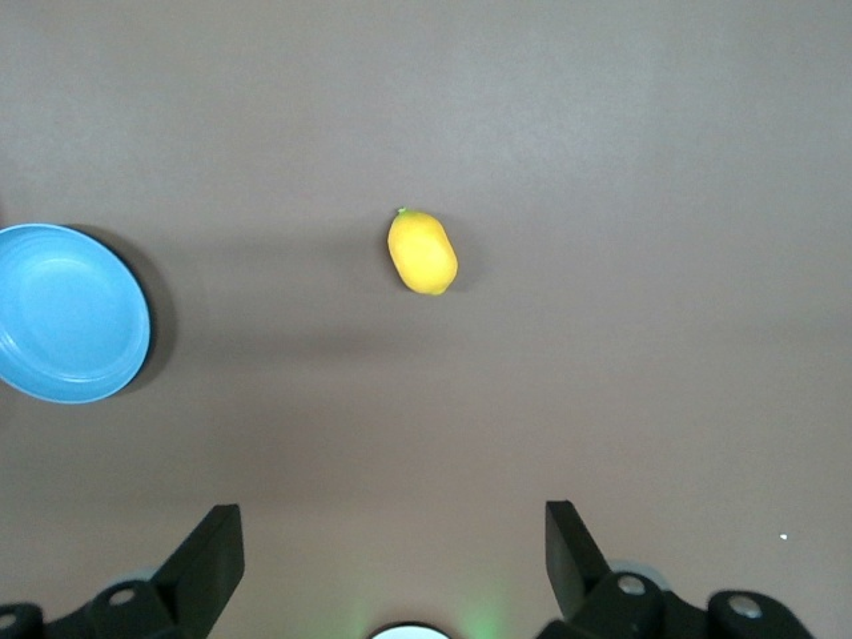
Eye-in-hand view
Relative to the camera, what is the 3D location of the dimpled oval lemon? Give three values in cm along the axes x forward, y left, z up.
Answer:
(48.5, 1.0, 7.4)
